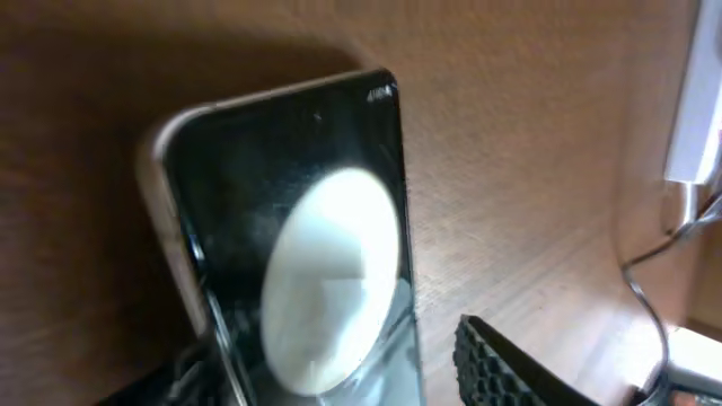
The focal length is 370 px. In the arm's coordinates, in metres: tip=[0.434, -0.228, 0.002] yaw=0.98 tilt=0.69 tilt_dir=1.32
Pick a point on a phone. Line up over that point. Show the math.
Phone: at (234, 159)
Going straight down, the gripper lands at: (353, 329)
Gap right in the image ≈ -0.030 m
Gap up in the image ≈ 0.048 m
Image right, in the arm's axes = (cos(yaw), sin(yaw)) = (cos(0.98), sin(0.98)) = (0.557, 0.830)
Image up, in the arm's axes = (-sin(yaw), cos(yaw)) = (-0.830, 0.557)
Move = gap right × image right + gap up × image up = -0.030 × (0.557, 0.830) + 0.048 × (-0.830, 0.557) = (-0.057, 0.002) m
Goal = tip + move = (0.434, -0.228) + (-0.057, 0.002) = (0.377, -0.226) m
Length of the move = √((-0.057)² + 0.002²) = 0.057 m
Already lined up (within 0.02 m)? 0.057 ≥ 0.02, so no
